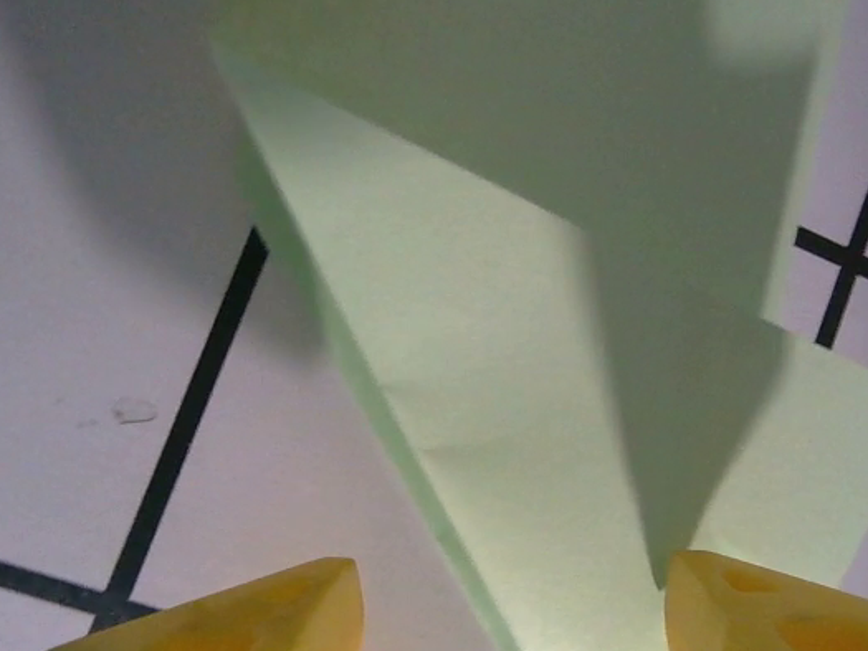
Relative to the jaws, the side-to-side position of the paper at [569, 443] is 1.0 centimetres to the right.
Viewed through the wrist-mounted camera, the paper at [569, 443] is displaced vertically from the gripper's boresight by 0.8 centimetres up.
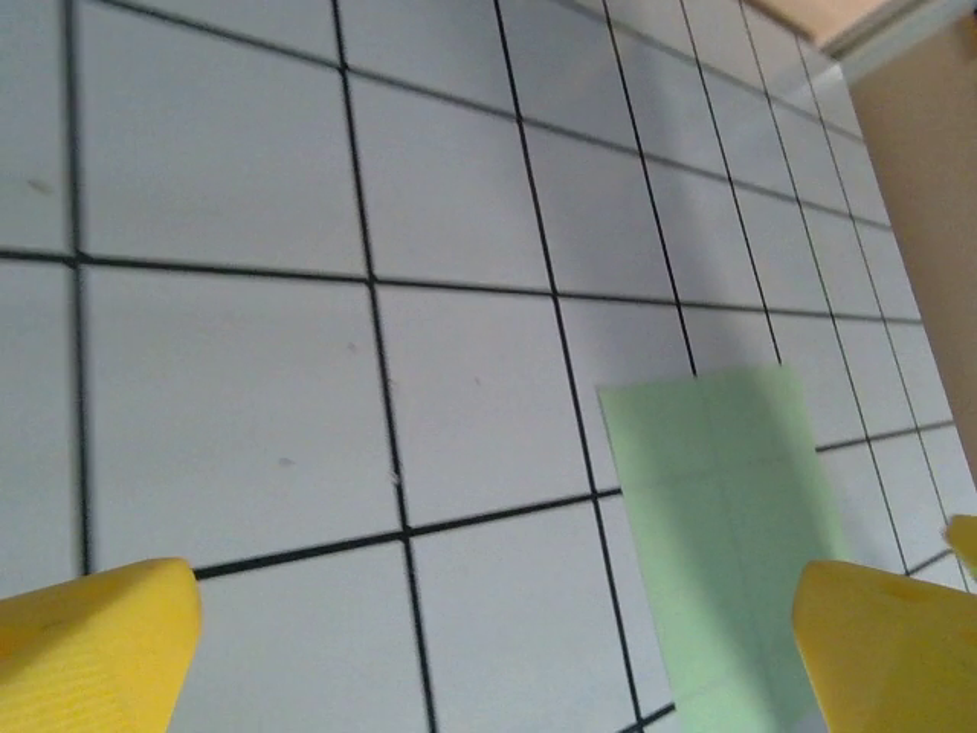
Relative to the jaws, the side-to-side position of the paper at [727, 492] is 13.4 centimetres to the right.
